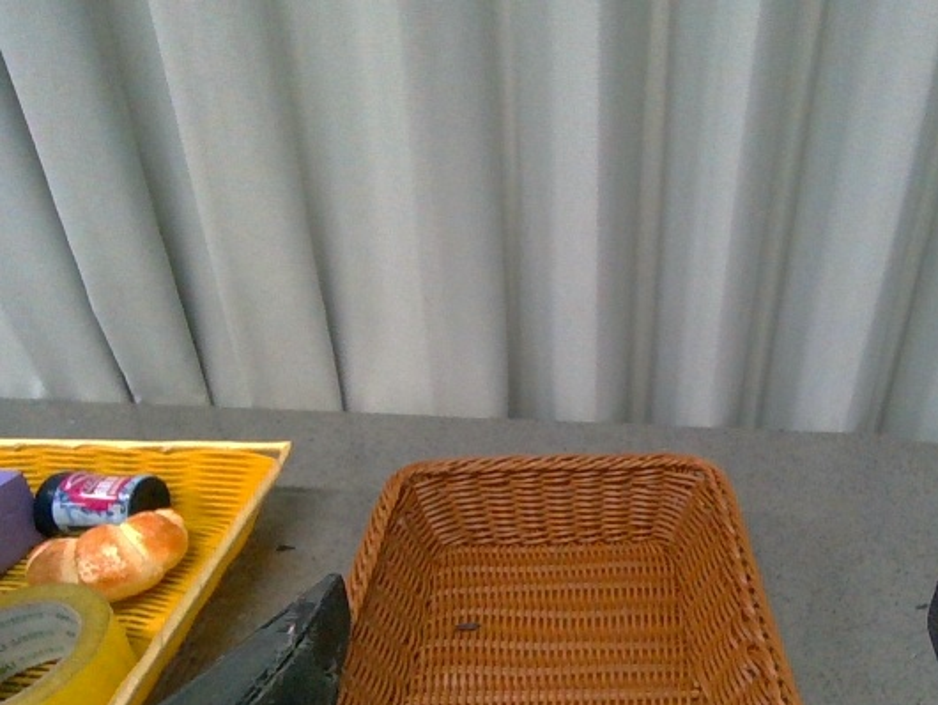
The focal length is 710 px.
Prompt: Camera view: the tape left or right of the gripper?
Response: left

Prompt: What's the distance to the tape from the camera position (millimeters)?
Response: 401 millimeters

Prompt: How far up or down in the gripper frame must the TCP shift to be aligned with the tape (millimeters)?
Response: down by 224 millimeters

